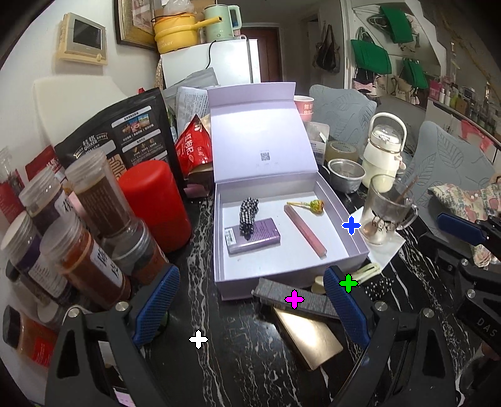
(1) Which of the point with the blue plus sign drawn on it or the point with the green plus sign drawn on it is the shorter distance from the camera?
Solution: the point with the green plus sign drawn on it
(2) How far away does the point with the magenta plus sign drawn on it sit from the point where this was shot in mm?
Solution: 201 millimeters
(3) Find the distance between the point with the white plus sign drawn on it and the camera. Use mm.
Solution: 218 millimeters
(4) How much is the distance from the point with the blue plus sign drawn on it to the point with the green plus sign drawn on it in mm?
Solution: 230 millimeters
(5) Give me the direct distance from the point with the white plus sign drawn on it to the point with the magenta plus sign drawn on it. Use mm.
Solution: 146 millimeters
